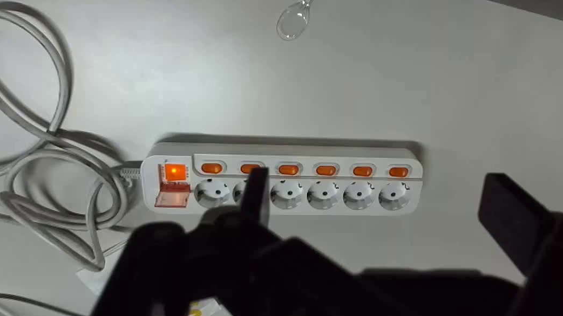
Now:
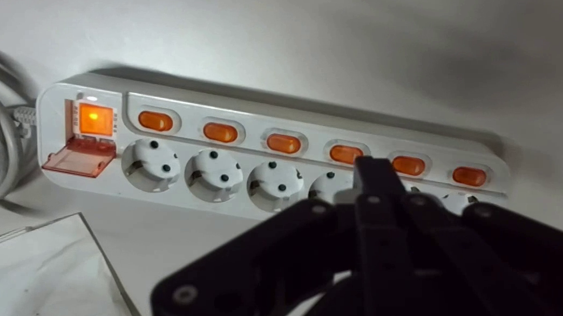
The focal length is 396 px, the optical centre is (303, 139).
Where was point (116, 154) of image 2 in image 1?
[191, 190]
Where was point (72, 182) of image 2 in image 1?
[166, 210]
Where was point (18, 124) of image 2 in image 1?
[123, 179]
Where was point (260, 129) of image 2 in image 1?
[274, 163]
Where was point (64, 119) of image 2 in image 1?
[158, 175]
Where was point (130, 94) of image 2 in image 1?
[195, 154]
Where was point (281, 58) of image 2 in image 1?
[278, 116]
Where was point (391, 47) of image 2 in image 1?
[344, 101]
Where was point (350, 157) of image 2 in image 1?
[328, 171]
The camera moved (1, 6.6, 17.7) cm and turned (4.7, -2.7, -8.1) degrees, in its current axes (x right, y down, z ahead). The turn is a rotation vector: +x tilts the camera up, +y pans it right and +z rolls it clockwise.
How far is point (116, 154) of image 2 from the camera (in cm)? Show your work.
In image 1: (191, 190)
Lens distortion: small
With the camera's turn undone = (191, 190) rotated by (-4.7, 2.7, 8.1) degrees = (201, 207)
Parallax in x = 201 - 116 = 85 px
Pixels from centre = 201 - 303 = -102 px
Depth = (focal length · move right - pixels from centre · move ahead) / parallax = (396 · 1 - (-102) · 17.7) / 85 = (396 - (-1805.4)) / 85 = 2201.4 / 85 = 25.9 cm
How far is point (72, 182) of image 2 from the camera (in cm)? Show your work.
In image 1: (166, 210)
Lens distortion: small
With the camera's turn undone = (166, 210) rotated by (-4.7, 2.7, 8.1) degrees = (174, 224)
Parallax in x = 174 - 72 = 102 px
Pixels from centre = 174 - 303 = -129 px
Depth = (focal length · move right - pixels from centre · move ahead) / parallax = (396 · 1 - (-129) · 17.7) / 102 = (396 - (-2283.3)) / 102 = 2679.3 / 102 = 26.3 cm
